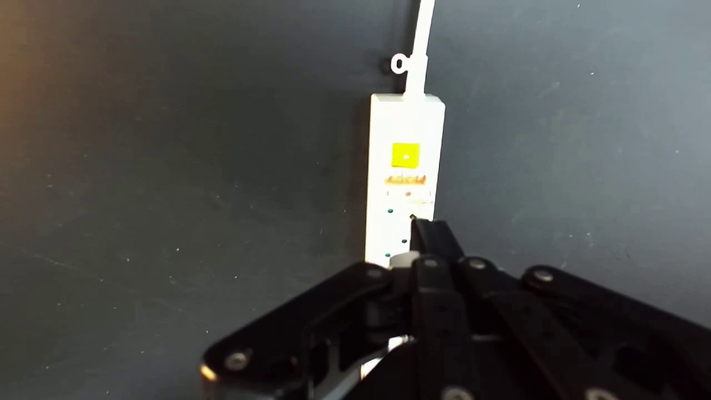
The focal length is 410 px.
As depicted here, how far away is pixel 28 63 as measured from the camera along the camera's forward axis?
11.53 inches

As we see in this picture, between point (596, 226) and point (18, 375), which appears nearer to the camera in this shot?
point (596, 226)

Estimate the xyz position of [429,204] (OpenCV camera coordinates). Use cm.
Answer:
(5.6, 0.1, 31.9)

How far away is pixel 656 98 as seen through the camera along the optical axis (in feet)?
1.090

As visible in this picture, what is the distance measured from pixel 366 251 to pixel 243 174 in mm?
123

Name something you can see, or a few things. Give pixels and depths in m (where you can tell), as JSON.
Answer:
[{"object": "white cord", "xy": [424, 28]}, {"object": "yellow square", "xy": [405, 155], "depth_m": 0.300}]

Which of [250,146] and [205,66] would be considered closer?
[205,66]

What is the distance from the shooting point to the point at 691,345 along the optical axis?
92mm

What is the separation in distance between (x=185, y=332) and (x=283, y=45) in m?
0.286

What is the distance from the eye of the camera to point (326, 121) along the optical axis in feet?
1.059

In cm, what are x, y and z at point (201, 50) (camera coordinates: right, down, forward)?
(-11.3, -11.0, 29.6)

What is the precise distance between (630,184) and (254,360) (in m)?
0.388

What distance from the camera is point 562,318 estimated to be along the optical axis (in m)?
0.113

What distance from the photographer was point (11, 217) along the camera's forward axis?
0.340 meters

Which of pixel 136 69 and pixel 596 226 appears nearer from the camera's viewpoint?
pixel 136 69

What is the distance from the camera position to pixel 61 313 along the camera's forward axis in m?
0.381

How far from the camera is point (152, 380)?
0.422 metres

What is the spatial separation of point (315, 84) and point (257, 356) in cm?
25.6
